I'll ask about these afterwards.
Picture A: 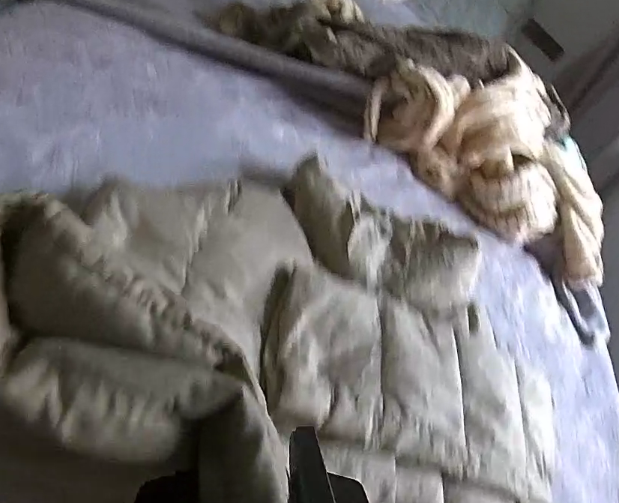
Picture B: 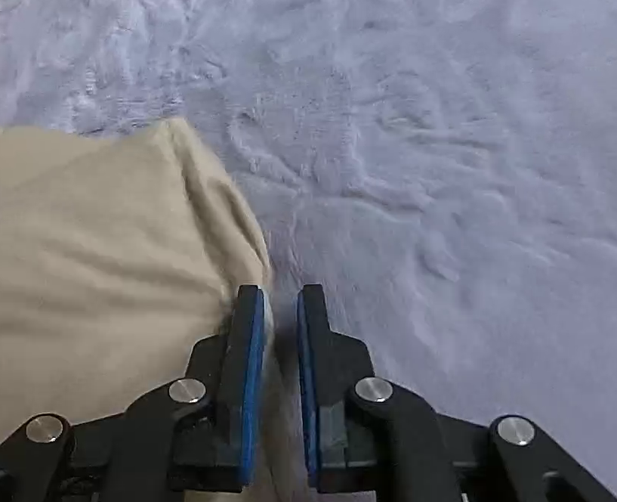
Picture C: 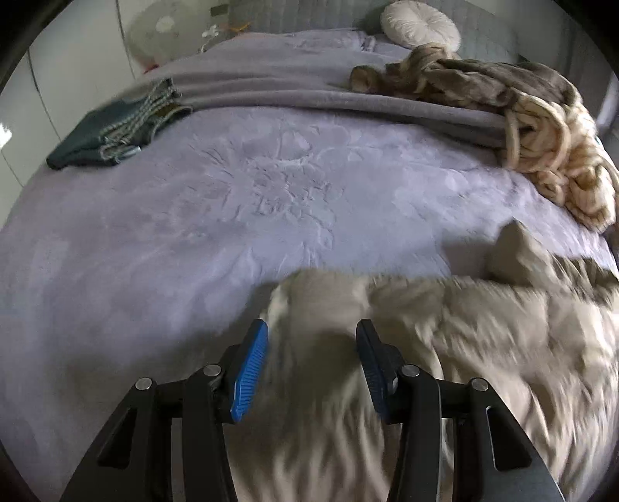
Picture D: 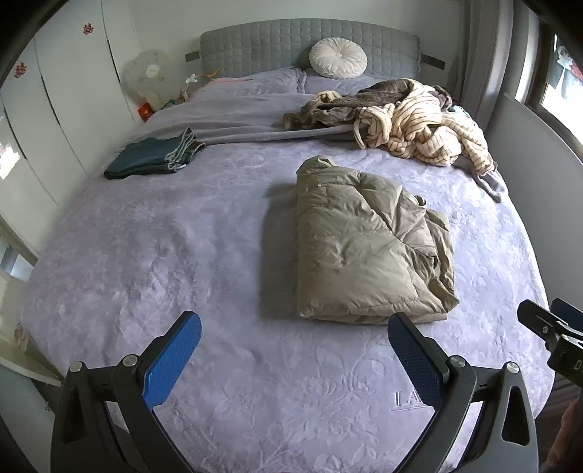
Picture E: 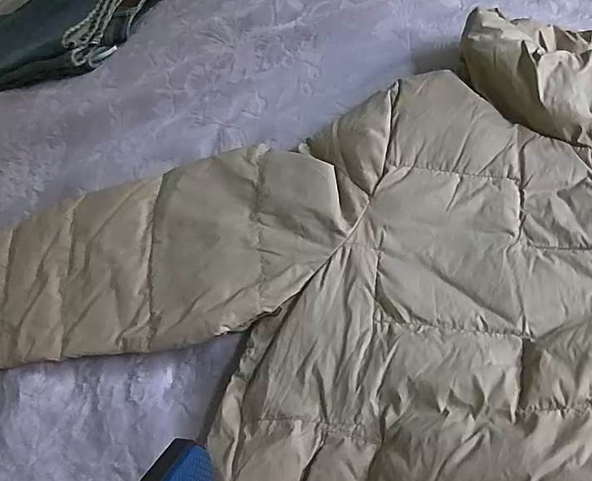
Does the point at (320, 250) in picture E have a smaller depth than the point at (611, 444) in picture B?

no

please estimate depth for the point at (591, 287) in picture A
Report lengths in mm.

761 mm

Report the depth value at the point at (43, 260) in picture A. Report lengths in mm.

102 mm

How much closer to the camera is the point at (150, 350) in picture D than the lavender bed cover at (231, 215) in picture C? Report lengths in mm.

121 mm

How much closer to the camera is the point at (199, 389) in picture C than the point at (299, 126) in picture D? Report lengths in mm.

647 mm

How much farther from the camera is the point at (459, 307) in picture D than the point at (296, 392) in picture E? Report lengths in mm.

52 mm

